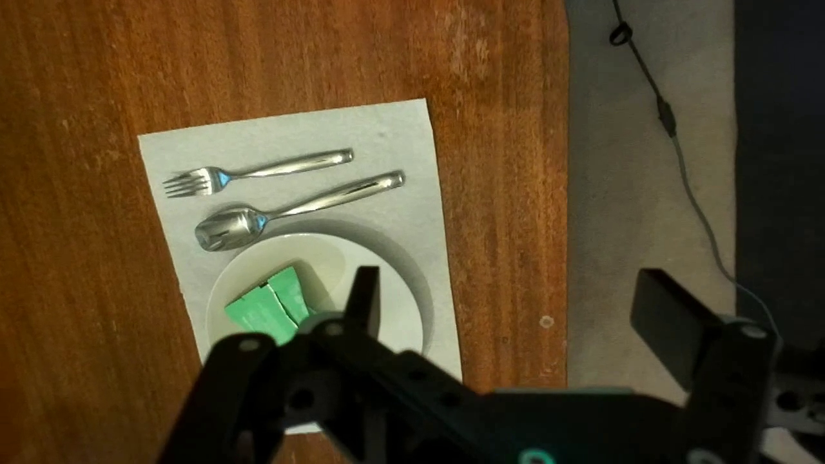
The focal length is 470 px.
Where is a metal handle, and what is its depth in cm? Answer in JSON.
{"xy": [362, 189], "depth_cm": 45.7}
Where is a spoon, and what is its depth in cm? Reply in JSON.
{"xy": [230, 229], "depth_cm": 46.6}
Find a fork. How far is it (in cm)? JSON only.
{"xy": [204, 181], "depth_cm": 46.1}
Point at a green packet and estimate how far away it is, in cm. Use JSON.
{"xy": [271, 310], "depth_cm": 47.3}
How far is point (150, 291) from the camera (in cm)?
50.2
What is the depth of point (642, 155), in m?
1.185
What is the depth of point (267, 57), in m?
0.431
